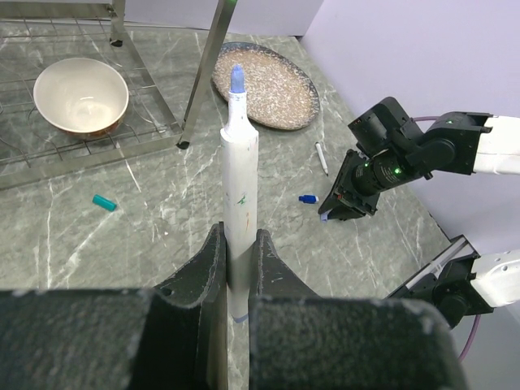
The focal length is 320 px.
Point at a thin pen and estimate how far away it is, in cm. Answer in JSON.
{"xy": [322, 158], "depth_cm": 68.5}
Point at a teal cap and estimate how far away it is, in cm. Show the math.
Location: (104, 203)
Opposite edges: (93, 197), (115, 208)
Size in pixels = √((115 − 93)² + (208 − 197)²) = 25 px
True size ≈ 3.4 cm
Distance = focal length × true size ÷ size in pixels = 320 × 3.4 ÷ 25 = 43.5 cm
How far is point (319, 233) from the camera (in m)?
0.584
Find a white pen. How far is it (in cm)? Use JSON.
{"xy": [240, 179], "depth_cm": 10.6}
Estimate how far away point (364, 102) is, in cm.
86.4
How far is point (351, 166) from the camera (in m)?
0.531
